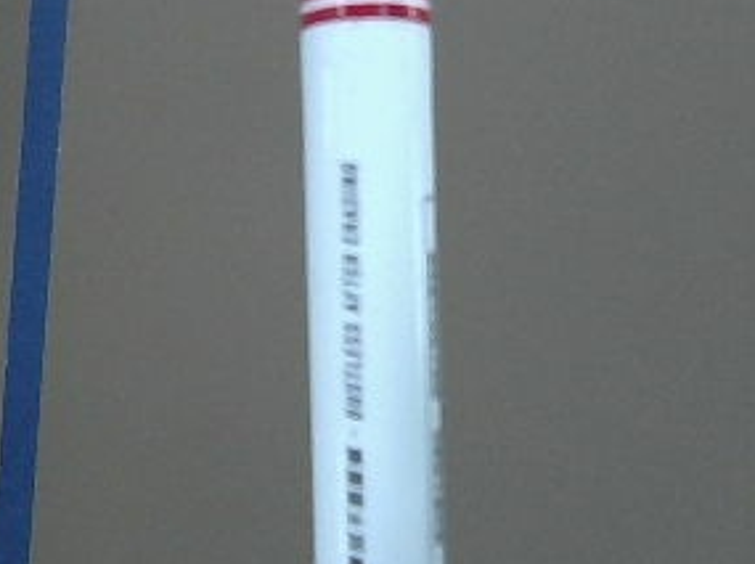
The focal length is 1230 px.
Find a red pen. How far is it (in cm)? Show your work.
Location: (366, 369)
Opposite edges: (311, 400), (438, 397)
Span in the image = √((438 − 311)² + (400 − 397)²) = 127 px
True span ≈ 1.3 cm
Depth = focal length × true span ÷ span in the image = 1230 × 1.3 ÷ 127 = 12.6 cm
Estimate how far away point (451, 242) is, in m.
0.33
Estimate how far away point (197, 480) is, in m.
0.33
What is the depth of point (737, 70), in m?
0.33
